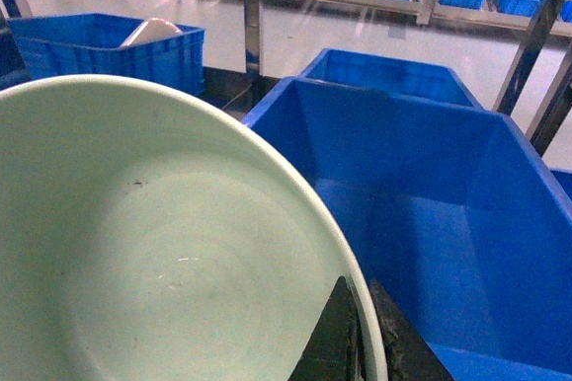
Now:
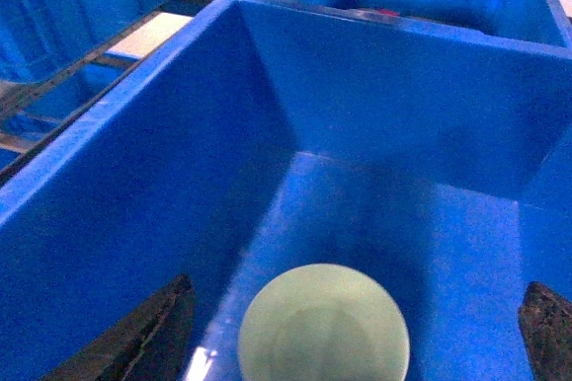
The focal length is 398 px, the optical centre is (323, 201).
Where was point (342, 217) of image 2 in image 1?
[355, 213]
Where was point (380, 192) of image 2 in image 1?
[377, 201]
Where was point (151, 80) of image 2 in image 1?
[268, 108]
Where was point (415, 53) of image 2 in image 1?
[397, 111]
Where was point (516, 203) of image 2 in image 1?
[462, 207]
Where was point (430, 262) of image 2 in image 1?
[415, 235]
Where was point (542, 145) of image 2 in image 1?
[473, 165]
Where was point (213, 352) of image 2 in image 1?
hidden
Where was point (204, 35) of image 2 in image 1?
[283, 94]
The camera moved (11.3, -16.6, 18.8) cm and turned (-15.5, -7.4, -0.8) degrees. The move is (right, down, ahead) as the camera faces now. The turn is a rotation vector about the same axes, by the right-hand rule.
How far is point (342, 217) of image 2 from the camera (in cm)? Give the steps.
Match in image 1: (355, 213)
Lens distortion: small
Corrected for the turn = (355, 213) rotated by (15.5, 7.4, 0.8) degrees = (410, 103)
Shift in y = 103 - 217 = -114 px
Pixels from centre = 103 - 201 = -98 px
Depth = (focal length * move down - pixels from centre * move ahead) / shift = (398 * (-16.6) - (-98) * 18.8) / (-114) = (-6606.8 - (-1842.4)) / (-114) = -4764.4 / (-114) = 41.8 cm
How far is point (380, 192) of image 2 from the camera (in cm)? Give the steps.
Match in image 1: (377, 201)
Lens distortion: small
Corrected for the turn = (377, 201) rotated by (15.5, 7.4, 0.8) degrees = (435, 90)
Shift in y = 90 - 192 = -102 px
Pixels from centre = 90 - 201 = -111 px
Depth = (focal length * move down - pixels from centre * move ahead) / shift = (398 * (-16.6) - (-111) * 18.8) / (-102) = (-6606.8 - (-2086.8)) / (-102) = -4520 / (-102) = 44.3 cm
